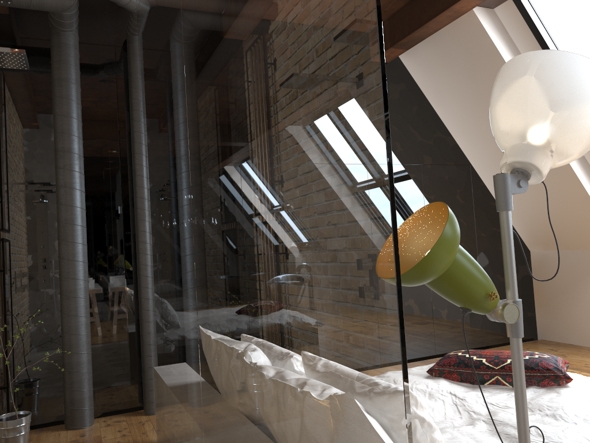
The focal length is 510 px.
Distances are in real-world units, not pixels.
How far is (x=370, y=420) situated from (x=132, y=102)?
3711mm

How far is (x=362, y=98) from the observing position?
2.75 ft

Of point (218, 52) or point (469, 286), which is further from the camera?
point (218, 52)

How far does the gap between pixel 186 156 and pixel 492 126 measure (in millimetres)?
1336

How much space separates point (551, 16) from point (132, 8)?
10.9ft

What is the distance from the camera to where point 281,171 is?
117 centimetres

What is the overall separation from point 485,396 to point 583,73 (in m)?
2.09

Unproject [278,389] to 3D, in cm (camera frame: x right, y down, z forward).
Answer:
(-4, 41, 124)

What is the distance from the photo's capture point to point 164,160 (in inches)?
104

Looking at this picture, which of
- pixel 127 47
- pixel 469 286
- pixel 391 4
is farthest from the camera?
pixel 391 4

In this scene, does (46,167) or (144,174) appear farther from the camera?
(46,167)

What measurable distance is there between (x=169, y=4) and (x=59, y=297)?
2.55 meters

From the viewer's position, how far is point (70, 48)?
386cm

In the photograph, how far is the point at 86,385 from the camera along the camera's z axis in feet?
12.3

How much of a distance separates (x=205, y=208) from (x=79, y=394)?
2.58 m

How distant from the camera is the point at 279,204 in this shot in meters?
1.19

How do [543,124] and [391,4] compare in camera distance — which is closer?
[543,124]

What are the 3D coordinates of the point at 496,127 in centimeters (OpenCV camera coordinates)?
(43, -20, 110)

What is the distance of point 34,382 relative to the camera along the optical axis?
151 inches

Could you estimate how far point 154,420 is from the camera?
12.4 feet

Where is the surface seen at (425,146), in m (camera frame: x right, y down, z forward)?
(1.39, -0.80, 5.43)

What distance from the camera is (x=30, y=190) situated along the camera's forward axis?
3.91 m

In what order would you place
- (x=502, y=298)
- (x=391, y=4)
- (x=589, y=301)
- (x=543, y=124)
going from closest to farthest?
1. (x=543, y=124)
2. (x=391, y=4)
3. (x=589, y=301)
4. (x=502, y=298)
